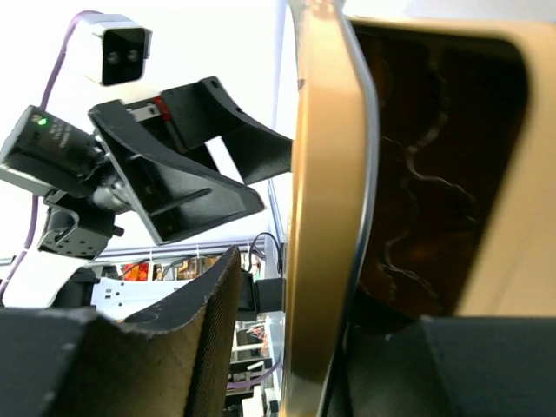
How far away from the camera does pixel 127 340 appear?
44 mm

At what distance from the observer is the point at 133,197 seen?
0.23 meters

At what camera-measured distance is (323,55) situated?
0.08 m

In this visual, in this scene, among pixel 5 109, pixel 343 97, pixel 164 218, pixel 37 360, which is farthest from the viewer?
pixel 5 109

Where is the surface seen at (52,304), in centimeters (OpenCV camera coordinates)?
(-33.1, 14.1, 49.1)

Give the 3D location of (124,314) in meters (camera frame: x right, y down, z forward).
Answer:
(-0.243, 0.166, 0.530)

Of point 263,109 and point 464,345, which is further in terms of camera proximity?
point 263,109

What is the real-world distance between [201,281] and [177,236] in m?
0.14

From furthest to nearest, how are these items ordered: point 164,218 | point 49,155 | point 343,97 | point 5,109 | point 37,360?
1. point 5,109
2. point 49,155
3. point 164,218
4. point 343,97
5. point 37,360

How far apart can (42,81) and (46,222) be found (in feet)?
1.31

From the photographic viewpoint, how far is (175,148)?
276 mm

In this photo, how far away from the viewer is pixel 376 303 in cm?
8.2

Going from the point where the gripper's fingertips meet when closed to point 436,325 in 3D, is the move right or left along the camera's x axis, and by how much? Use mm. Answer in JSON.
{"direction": "right", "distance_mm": 18}

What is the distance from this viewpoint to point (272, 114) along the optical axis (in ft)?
2.37

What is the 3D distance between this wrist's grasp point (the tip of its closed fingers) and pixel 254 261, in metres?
0.81

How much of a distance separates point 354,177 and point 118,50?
0.25 m

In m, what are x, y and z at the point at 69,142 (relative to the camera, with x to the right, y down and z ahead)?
(-0.172, -0.054, 0.276)

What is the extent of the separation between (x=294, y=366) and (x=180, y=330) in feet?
0.12

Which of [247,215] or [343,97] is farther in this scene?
[247,215]

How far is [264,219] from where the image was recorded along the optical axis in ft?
3.02

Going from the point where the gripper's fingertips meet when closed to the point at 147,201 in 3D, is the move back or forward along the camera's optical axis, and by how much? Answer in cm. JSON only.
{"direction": "forward", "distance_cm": 8.0}

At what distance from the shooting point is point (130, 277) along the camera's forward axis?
837 mm

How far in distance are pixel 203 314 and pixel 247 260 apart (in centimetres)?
89.0

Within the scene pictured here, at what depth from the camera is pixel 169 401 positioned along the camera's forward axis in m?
0.06

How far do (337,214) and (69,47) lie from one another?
27.4cm

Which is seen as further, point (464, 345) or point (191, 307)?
point (191, 307)

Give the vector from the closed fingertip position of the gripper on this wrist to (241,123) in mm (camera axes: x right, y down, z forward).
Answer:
(-29, -89, 138)
